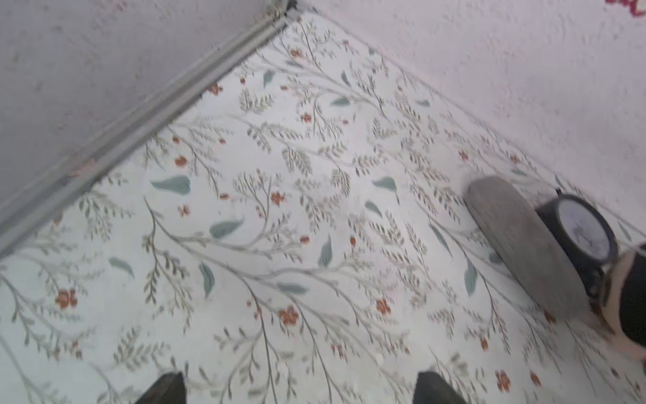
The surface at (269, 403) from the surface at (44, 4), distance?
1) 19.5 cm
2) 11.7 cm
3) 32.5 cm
3)
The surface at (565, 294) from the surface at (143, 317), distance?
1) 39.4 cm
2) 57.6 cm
1)
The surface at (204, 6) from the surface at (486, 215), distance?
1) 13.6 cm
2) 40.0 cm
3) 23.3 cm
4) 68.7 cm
2)
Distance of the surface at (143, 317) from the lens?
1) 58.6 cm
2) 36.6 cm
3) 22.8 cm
3)
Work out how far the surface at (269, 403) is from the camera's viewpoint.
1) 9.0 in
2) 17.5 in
1)
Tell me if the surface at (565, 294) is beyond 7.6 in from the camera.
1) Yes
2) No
1)
